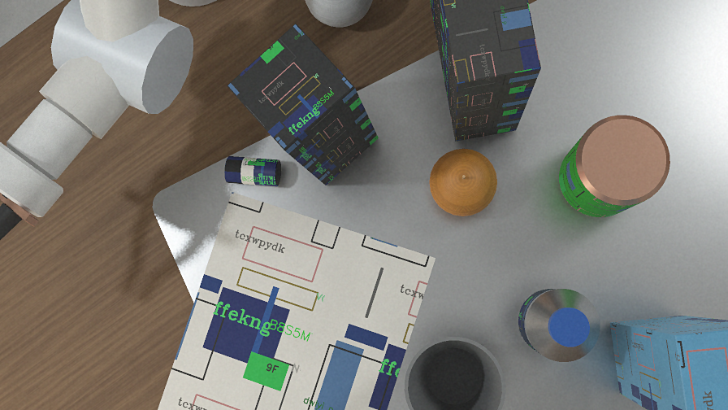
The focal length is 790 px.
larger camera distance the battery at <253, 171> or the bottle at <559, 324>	The battery
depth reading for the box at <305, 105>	57.8 centimeters
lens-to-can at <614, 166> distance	63.5 centimeters
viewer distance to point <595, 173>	63.6 centimeters
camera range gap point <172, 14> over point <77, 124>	17.4 centimeters
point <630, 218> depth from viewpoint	73.7 centimeters
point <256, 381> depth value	75.8 centimeters
